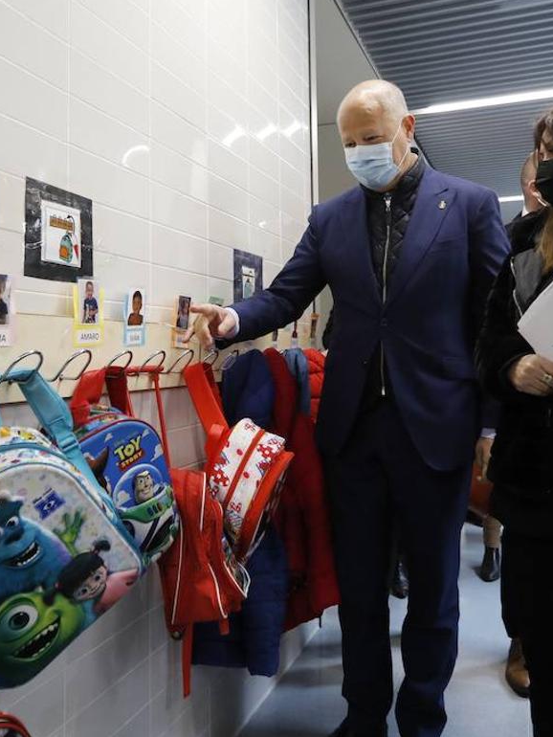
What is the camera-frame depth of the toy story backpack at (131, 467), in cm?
105.8
